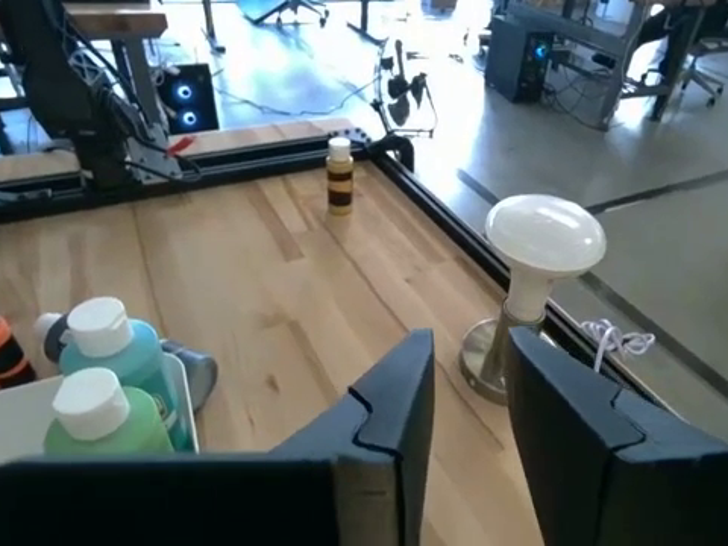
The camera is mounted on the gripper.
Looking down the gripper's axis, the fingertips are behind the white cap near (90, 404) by 92 millimetres.
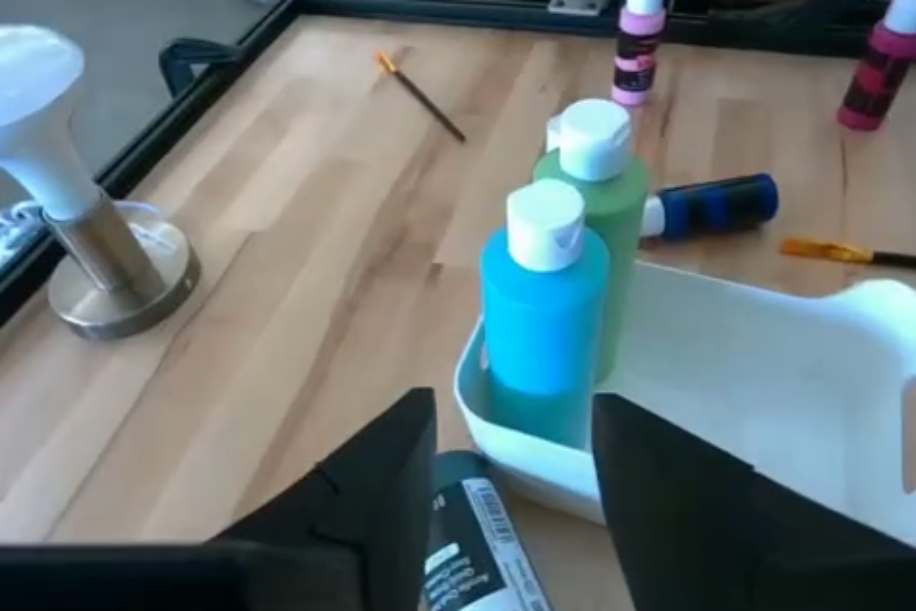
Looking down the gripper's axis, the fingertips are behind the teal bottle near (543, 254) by 119 millimetres.
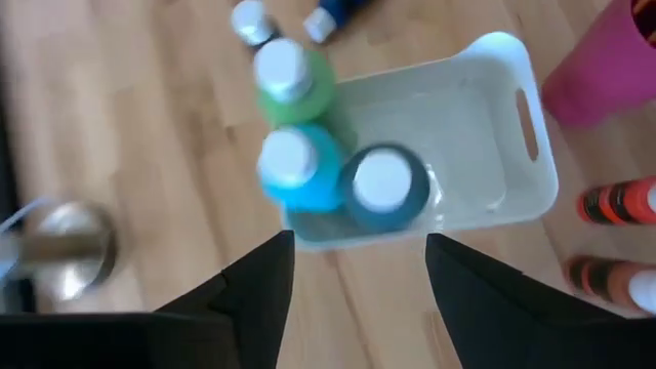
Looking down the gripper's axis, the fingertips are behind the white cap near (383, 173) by 55 millimetres.
